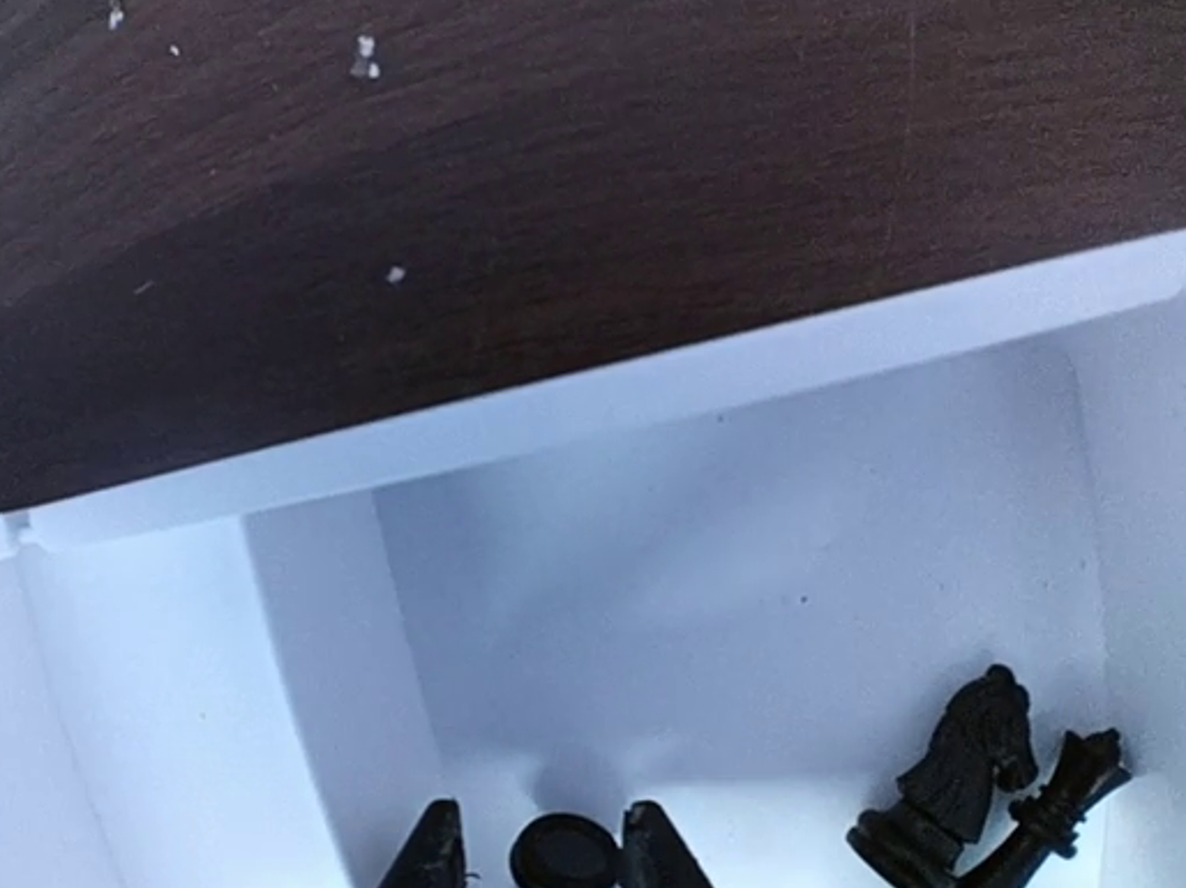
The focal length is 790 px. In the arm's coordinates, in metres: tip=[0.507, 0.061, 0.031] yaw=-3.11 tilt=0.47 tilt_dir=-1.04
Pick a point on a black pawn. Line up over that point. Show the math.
Black pawn: pixel (561, 859)
Going straight down, the gripper lands at: (552, 821)
Offset right in the image ≈ 0.001 m
Offset up in the image ≈ -0.005 m
Image right, in the arm's axes = (cos(yaw), sin(yaw)) = (cos(-3.11), sin(-3.11)) = (-1.000, -0.032)
Image up, in the arm's axes = (-sin(yaw), cos(yaw)) = (0.032, -1.000)
Move = offset right × image right + offset up × image up = 0.001 × (-1.000, -0.032) + (-0.005) × (0.032, -1.000) = (-0.001, 0.005) m
New position = tip + move = (0.507, 0.061) + (-0.001, 0.005) = (0.506, 0.066) m
Distance to move = √((-0.001)² + 0.005²) = 0.005 m
Lined up before moving (within 0.02 m)? 0.005 < 0.02, so yes
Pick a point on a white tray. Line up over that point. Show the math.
White tray: pixel (128, 732)
Going straight down, the gripper lands at: (552, 821)
Offset right in the image ≈ -0.081 m
Offset up in the image ≈ 0.000 m
Image right, in the arm's axes = (cos(yaw), sin(yaw)) = (cos(-3.11), sin(-3.11)) = (-1.000, -0.032)
Image up, in the arm's axes = (-sin(yaw), cos(yaw)) = (0.032, -1.000)
Move = offset right × image right + offset up × image up = -0.081 × (-1.000, -0.032) + 0.000 × (0.032, -1.000) = (0.081, 0.003) m
New position = tip + move = (0.507, 0.061) + (0.081, 0.003) = (0.588, 0.064) m
Distance to move = √(0.081² + 0.003²) = 0.081 m
Lined up before moving (within 0.02 m)? 0.081 ≥ 0.02, so no
